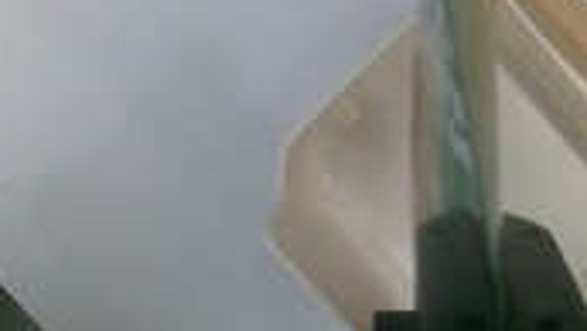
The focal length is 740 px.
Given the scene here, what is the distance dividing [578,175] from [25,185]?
261mm

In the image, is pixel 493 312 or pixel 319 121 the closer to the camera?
pixel 493 312

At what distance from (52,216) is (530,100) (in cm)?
23.3

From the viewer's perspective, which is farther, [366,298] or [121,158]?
[121,158]

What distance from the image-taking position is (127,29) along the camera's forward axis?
14.13 inches

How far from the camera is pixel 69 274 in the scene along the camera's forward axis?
0.380 m

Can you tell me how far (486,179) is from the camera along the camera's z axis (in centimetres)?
11.9

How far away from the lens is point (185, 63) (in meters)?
0.355

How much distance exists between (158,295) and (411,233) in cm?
12.8

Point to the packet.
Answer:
(459, 39)

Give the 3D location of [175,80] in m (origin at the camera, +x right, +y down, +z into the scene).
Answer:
(-0.052, -0.038, 0.357)

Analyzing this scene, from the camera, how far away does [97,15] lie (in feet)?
1.184

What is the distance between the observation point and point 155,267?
371 mm

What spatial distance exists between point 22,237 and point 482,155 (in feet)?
1.017

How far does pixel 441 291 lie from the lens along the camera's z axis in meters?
0.090

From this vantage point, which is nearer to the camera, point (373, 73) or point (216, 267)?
point (373, 73)

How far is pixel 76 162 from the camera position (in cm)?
37.2

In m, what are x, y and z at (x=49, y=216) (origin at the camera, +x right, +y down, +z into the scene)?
(-0.115, 0.026, 0.378)
